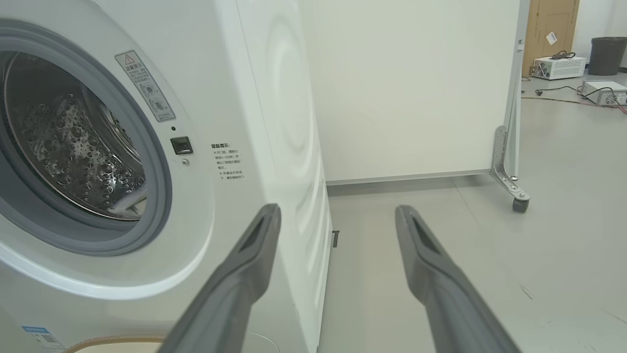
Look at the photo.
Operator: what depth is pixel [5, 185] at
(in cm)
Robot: 42.9 cm.
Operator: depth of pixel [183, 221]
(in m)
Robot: It's about 0.404 m away.
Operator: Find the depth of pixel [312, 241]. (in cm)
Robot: It's 57.4 cm away.
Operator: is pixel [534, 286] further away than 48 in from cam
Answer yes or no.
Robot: no
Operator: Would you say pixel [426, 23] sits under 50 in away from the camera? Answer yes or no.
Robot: yes
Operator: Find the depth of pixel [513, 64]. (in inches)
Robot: It's about 33.1 in away.
